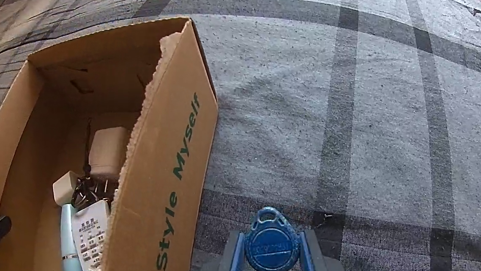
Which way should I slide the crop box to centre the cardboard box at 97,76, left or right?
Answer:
Left.
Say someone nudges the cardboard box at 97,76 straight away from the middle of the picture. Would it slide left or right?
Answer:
Left.
